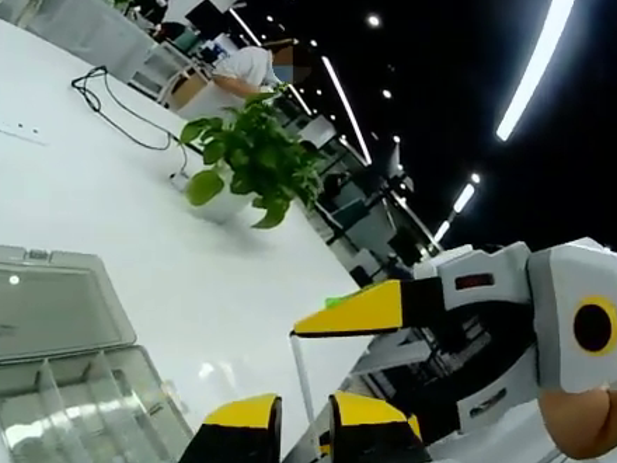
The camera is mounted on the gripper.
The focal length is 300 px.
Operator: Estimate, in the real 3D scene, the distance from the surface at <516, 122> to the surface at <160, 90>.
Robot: 328.3cm
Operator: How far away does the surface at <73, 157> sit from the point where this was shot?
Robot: 36.8cm
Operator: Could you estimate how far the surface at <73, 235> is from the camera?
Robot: 28.4cm
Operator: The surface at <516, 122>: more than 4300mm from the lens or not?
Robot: No
